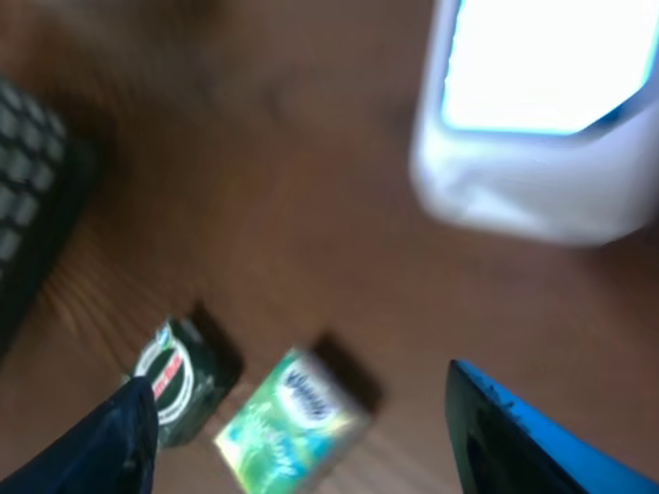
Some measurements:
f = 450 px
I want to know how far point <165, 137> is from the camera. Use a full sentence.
In this image, the depth of point <165, 137> is roughly 15.3 inches.
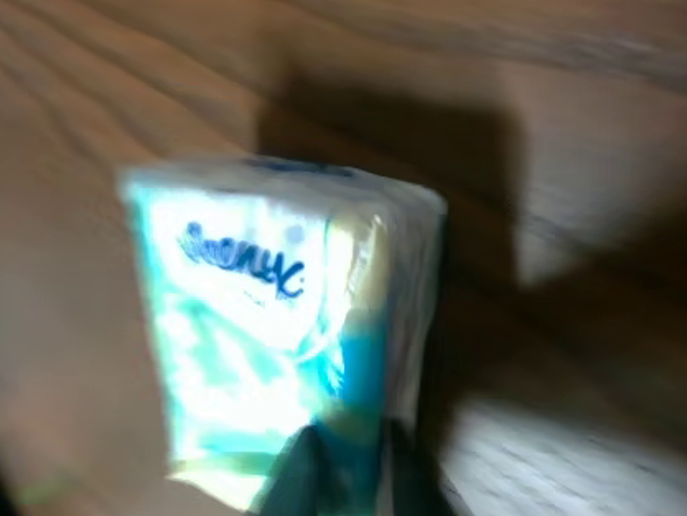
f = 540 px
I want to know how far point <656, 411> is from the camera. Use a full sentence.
In this image, the depth of point <656, 411> is roughly 3.1 inches.
